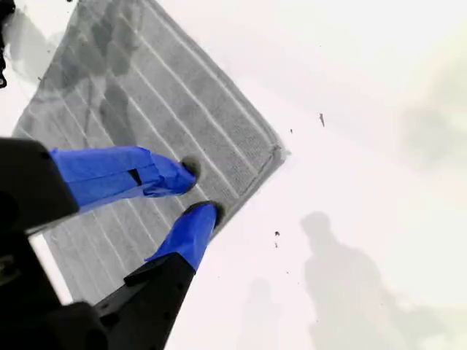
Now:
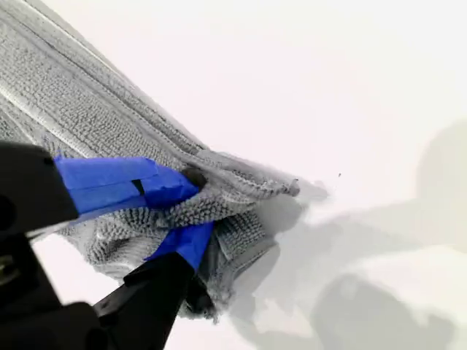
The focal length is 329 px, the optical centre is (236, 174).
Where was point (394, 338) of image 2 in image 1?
out of view
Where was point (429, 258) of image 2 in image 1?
out of view
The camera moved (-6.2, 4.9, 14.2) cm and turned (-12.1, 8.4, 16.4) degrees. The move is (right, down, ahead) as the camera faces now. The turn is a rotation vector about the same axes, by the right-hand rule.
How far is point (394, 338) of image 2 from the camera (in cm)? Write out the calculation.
Same point in image 1: out of view, so can't triangulate
Estimated depth ≈ 13.6 cm
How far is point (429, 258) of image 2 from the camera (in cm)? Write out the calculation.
Same point in image 1: out of view, so can't triangulate
Estimated depth ≈ 12.3 cm
